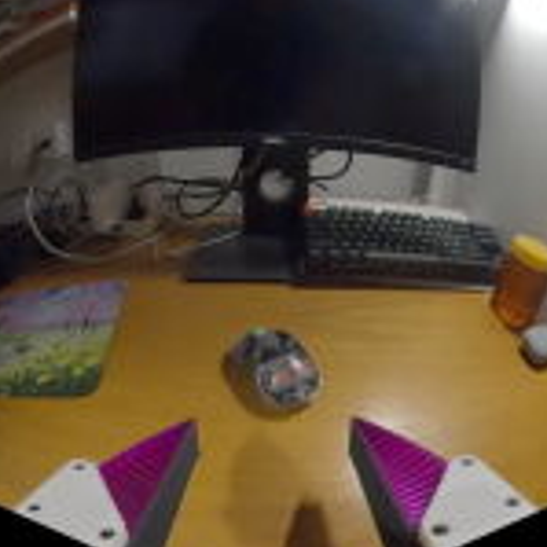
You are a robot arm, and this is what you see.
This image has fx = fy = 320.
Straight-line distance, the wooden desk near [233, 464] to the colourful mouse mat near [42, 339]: 283 mm.
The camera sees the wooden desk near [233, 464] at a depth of 215 mm.
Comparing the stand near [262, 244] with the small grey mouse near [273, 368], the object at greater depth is the stand.
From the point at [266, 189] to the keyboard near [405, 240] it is 242 mm.
